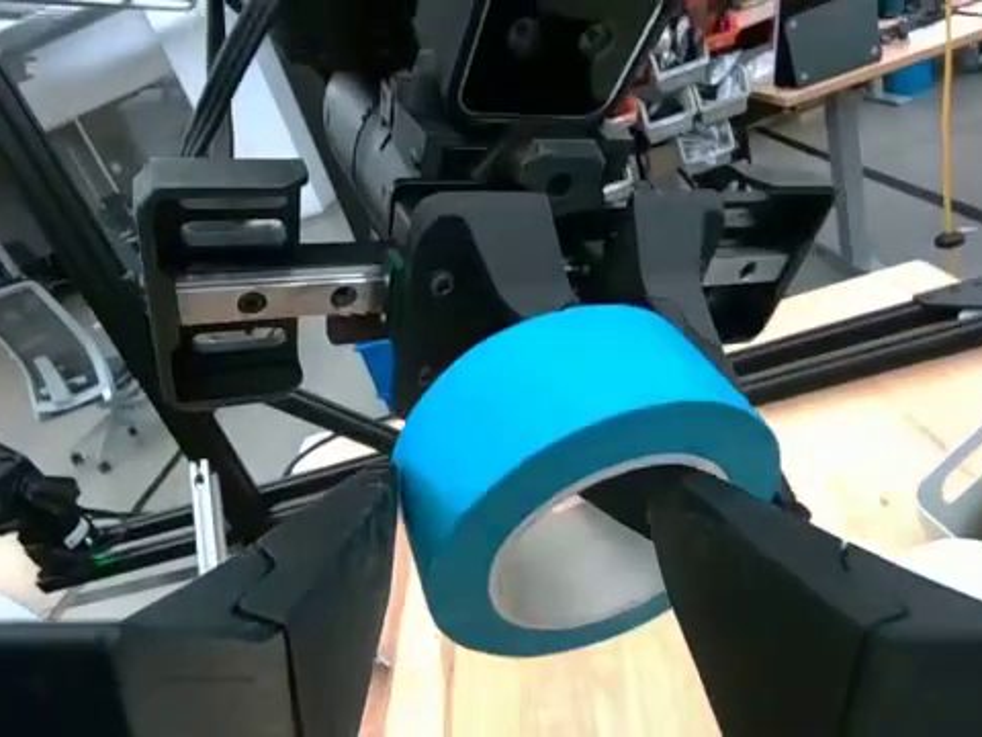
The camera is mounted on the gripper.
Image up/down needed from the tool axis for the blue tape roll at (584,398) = up
